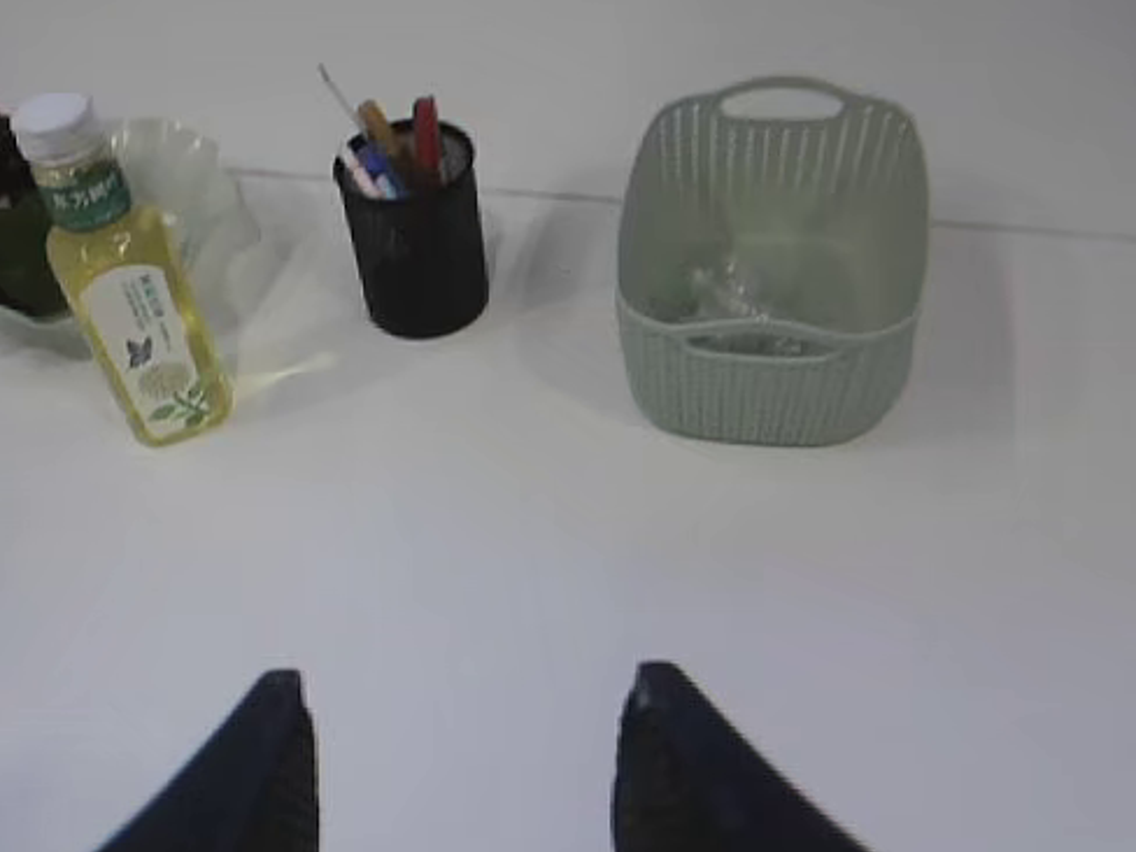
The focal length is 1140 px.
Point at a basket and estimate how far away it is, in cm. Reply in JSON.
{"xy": [774, 233], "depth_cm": 72.0}
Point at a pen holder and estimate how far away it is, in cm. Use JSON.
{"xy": [415, 245], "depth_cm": 64.9}
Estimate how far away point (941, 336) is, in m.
0.647
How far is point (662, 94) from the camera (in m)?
0.852
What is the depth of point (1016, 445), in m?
0.590
